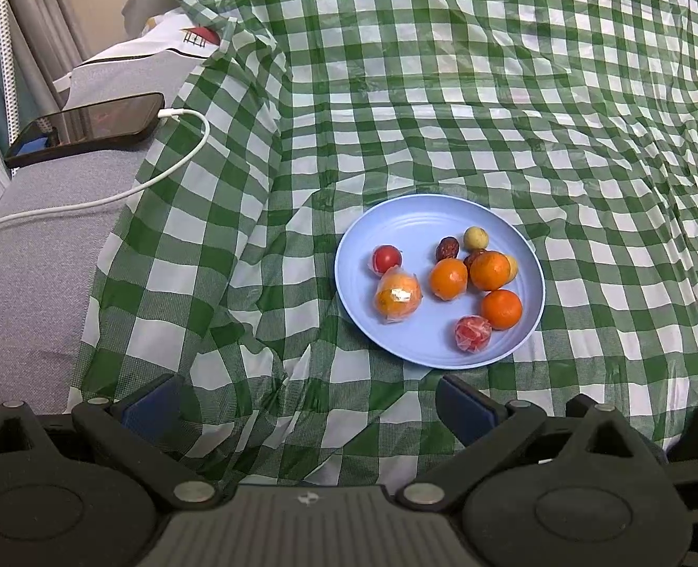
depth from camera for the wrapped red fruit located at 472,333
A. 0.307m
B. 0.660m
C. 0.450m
A. 0.307m

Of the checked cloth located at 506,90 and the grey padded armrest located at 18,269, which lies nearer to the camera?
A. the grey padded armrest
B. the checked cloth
A. the grey padded armrest

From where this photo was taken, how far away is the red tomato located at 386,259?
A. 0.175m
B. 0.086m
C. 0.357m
C. 0.357m

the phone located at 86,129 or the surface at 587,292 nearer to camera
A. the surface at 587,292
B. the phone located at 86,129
B. the phone located at 86,129

